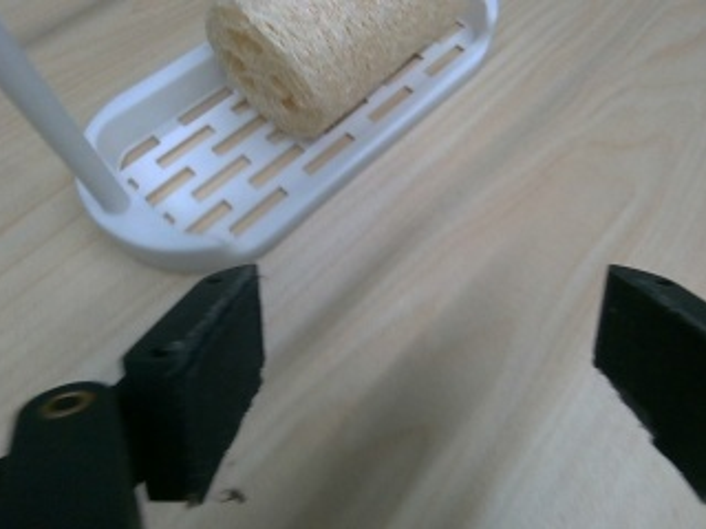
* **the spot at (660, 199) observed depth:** 165 millimetres
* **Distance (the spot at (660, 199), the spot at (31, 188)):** 214 millimetres
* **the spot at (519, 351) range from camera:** 140 millimetres
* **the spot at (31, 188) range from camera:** 160 millimetres
